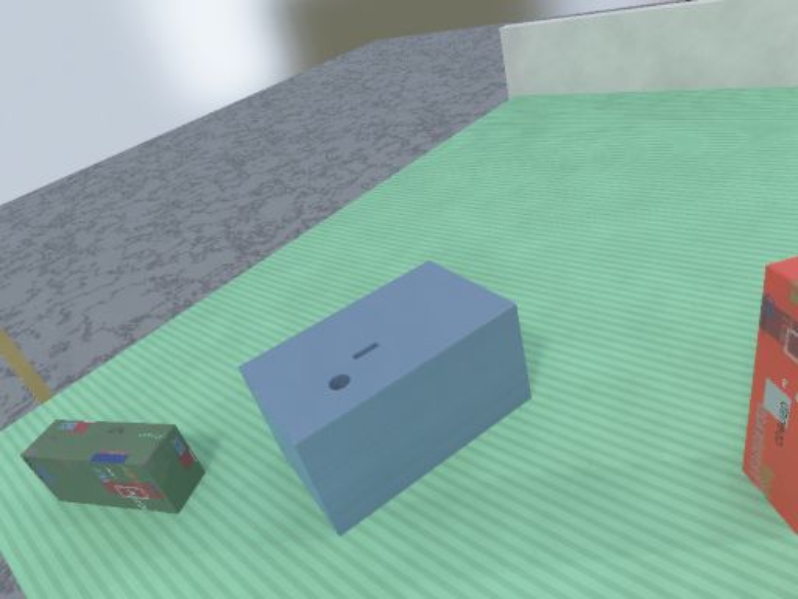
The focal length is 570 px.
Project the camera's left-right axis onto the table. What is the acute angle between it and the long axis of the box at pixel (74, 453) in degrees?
16°
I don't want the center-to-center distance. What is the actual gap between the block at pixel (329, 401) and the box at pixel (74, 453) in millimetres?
52 mm
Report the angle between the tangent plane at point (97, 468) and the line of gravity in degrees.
2°
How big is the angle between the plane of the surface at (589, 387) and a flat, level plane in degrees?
0°
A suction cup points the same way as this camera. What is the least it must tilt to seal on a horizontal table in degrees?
58°
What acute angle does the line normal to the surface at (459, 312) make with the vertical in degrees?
0°
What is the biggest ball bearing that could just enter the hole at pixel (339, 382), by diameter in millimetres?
12 mm
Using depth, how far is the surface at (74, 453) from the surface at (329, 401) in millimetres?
181 mm
